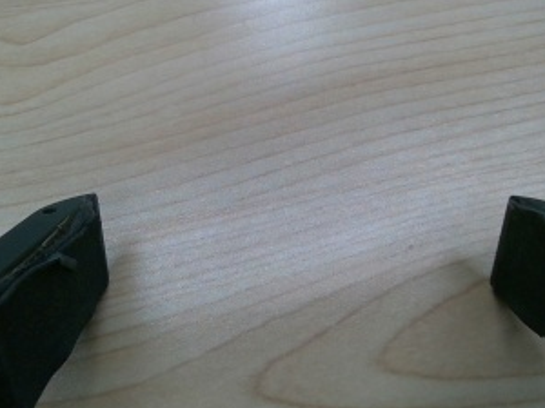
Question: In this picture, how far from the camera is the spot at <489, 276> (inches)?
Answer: 3.8 inches

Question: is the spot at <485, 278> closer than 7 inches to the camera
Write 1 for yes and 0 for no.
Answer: 1

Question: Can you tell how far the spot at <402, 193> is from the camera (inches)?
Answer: 4.2 inches

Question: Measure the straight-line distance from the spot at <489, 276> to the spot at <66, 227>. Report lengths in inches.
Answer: 3.7 inches

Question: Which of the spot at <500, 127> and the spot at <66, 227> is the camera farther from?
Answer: The spot at <500, 127>

